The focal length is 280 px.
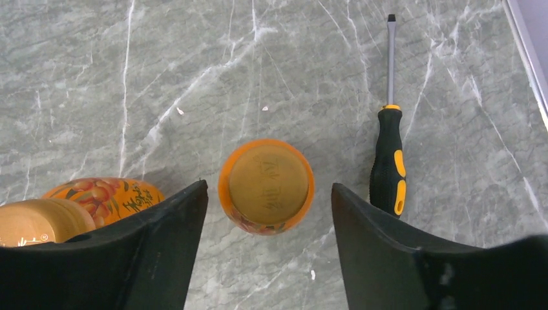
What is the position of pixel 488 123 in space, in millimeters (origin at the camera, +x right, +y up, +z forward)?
(205, 29, 270)

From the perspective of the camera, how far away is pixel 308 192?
0.137 meters

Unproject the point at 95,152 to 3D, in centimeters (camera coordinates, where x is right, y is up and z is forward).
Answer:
(-16.2, 0.1, 24.5)

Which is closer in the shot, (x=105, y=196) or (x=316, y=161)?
(x=105, y=196)

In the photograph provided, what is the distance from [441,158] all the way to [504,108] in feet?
0.281

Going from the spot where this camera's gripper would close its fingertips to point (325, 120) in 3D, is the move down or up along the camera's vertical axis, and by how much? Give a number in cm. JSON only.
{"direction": "up", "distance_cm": 5.0}

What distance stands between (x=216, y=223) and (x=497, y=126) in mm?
282

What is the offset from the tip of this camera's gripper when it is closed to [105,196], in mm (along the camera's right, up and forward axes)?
(-97, -7, 16)

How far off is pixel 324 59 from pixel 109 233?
239 mm

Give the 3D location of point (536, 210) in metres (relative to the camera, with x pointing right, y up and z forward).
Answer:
(0.244, -0.054, 0.263)

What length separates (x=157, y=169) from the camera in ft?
0.809

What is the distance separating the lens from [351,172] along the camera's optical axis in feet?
0.841

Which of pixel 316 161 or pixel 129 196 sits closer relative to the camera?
pixel 129 196

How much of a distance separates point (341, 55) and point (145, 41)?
186 millimetres

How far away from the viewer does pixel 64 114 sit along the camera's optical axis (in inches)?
9.74

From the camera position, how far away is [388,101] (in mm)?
263

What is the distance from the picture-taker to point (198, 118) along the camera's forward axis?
254 mm

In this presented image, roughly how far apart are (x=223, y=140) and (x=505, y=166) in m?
0.269

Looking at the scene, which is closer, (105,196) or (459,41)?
(105,196)

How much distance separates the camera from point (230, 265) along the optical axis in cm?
24.0

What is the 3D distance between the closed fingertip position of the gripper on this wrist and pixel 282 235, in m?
0.111

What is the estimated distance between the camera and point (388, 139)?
0.243 metres

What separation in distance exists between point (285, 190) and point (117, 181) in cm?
12.2

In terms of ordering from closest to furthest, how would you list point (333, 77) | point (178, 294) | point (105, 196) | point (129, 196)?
1. point (178, 294)
2. point (105, 196)
3. point (129, 196)
4. point (333, 77)

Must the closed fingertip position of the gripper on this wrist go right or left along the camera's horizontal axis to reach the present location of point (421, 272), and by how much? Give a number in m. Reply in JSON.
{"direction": "right", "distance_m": 0.034}

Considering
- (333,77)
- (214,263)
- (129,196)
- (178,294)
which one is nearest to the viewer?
(178,294)

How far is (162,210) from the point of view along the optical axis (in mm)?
101
